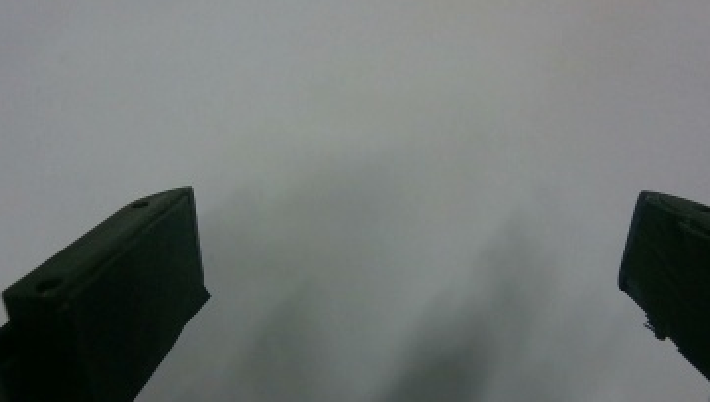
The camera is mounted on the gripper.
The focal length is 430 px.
Q: How much distance lies between the spot at pixel x=68, y=98 and the spot at pixel x=699, y=42, point to point (centimetres)?
A: 27.6cm
Q: Camera-to-spot at pixel x=307, y=343 range (centimetres)?
A: 12.2cm
Q: is the spot at pixel x=347, y=353 nearer to camera compared to the spot at pixel x=68, y=98
Write 1 for yes and 0 for no.
A: 1
Q: Check whether the distance from the camera to the white sheet located at x=366, y=70 is below 40cm. Write 1 for yes and 0 for no.
A: 1
